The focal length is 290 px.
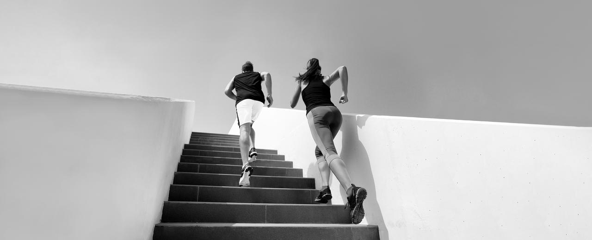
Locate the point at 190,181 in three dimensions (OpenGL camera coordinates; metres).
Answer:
(-1.05, -0.61, -2.90)

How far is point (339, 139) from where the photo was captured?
9.46 ft

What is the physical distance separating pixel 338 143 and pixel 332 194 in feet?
1.66

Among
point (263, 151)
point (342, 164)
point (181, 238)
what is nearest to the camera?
point (181, 238)

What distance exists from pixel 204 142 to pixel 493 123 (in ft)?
17.0

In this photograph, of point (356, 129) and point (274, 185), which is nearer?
point (356, 129)

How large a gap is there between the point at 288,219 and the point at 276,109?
12.0 feet

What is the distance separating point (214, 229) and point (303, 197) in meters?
1.06

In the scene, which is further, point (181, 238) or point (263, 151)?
point (263, 151)

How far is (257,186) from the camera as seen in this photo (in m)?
3.04

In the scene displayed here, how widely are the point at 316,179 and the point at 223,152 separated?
169cm

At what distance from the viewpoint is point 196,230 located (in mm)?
1892

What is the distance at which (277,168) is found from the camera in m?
3.47

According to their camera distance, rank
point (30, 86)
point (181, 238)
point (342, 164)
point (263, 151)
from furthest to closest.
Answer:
point (263, 151), point (342, 164), point (181, 238), point (30, 86)

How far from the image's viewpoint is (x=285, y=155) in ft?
14.6

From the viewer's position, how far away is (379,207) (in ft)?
7.18

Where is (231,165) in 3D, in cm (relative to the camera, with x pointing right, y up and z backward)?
(-81, -57, -366)

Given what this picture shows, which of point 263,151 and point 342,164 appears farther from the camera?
point 263,151

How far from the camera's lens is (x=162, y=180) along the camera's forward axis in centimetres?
208

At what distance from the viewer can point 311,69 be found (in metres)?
2.89

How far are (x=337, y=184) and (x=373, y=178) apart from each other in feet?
1.84

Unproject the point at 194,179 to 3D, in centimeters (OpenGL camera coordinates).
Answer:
(-102, -60, -292)

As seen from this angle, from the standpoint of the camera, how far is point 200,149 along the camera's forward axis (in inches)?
181
